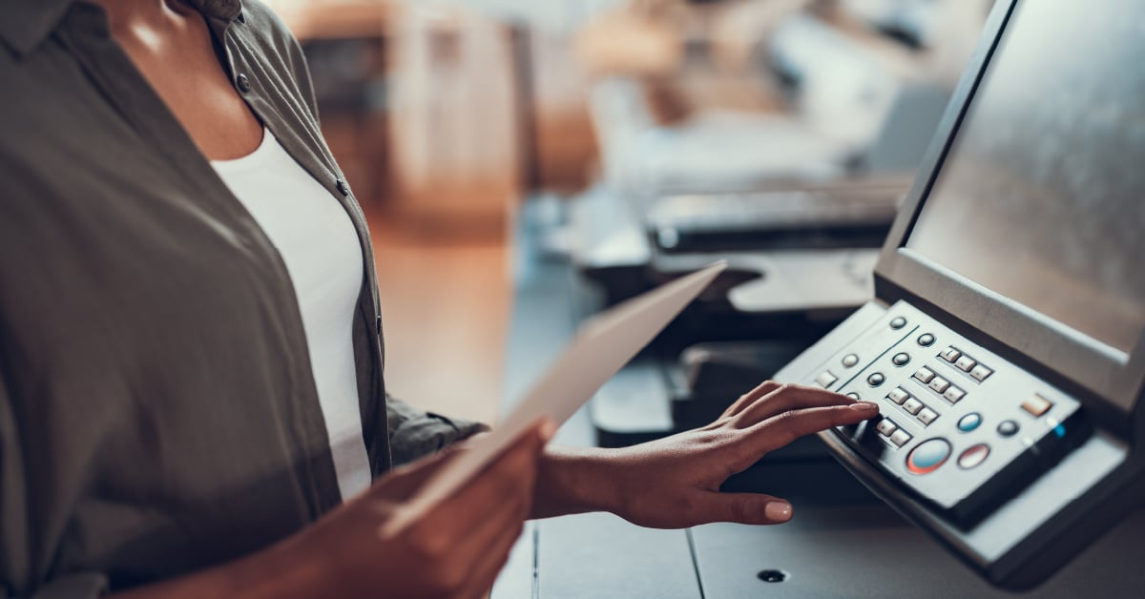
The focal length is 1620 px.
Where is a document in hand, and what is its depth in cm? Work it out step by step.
Location: (567, 382)
Edge pixels: (385, 532), (721, 261)
Apparent size = √((721 - 385)² + (532 - 261)²) = 432 px
Real size ≈ 25.2 cm
Distance = focal length · real size / apparent size = 1620 · 25.2 / 432 = 94.5 cm
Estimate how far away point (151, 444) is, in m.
0.987
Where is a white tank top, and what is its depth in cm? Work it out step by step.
Location: (314, 283)
Edge pixels: (269, 132), (368, 483)
Apparent size = √((368 - 269)² + (483 - 132)²) = 365 px
Real size ≈ 24.8 cm
Distance = focal length · real size / apparent size = 1620 · 24.8 / 365 = 110.1 cm
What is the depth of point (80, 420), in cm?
95.0
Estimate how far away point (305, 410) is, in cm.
106.3
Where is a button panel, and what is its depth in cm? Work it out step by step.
Location: (945, 411)
Edge pixels: (835, 349), (1043, 464)
Apparent size = √((1043 - 835)² + (464 - 349)²) = 238 px
Real size ≈ 15.5 cm
Distance = focal length · real size / apparent size = 1620 · 15.5 / 238 = 105.5 cm
